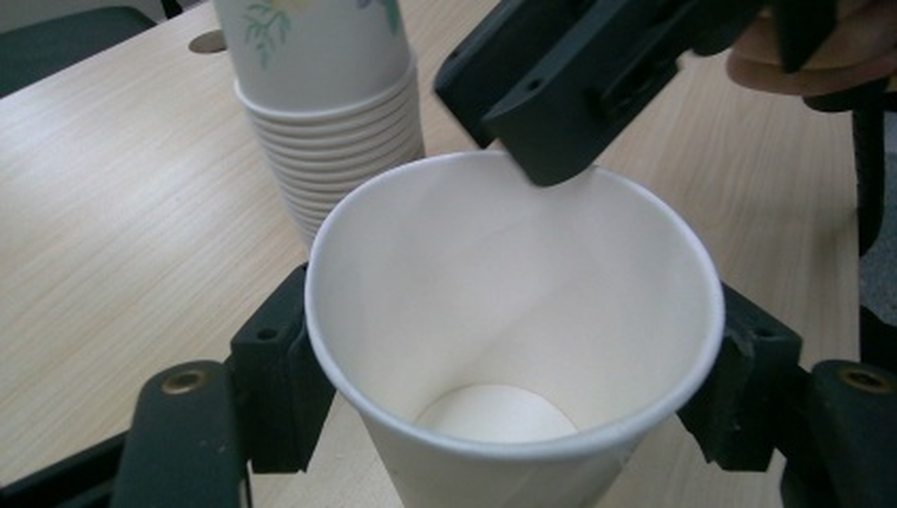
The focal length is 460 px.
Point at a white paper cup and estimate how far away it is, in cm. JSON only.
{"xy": [508, 318], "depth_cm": 11.4}
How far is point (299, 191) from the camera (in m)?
0.194
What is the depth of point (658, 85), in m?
0.095
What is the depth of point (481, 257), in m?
0.101
